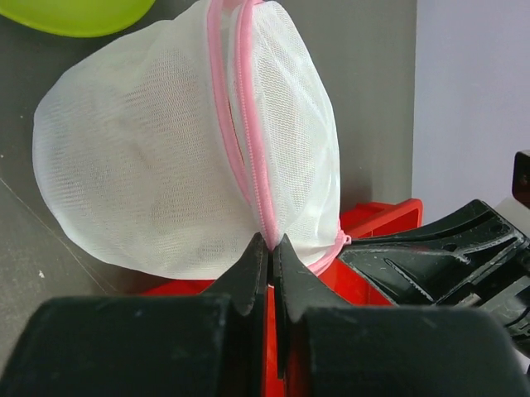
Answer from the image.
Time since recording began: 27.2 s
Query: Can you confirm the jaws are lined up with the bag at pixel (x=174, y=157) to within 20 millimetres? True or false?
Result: False
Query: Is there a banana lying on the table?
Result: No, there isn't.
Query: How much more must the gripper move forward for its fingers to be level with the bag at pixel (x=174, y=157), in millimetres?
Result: 30 millimetres
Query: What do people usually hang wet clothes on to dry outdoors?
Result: A clothesline
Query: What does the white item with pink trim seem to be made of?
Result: Mesh fabric
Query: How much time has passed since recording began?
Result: 27.2 seconds
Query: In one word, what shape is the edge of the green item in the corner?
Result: Curved
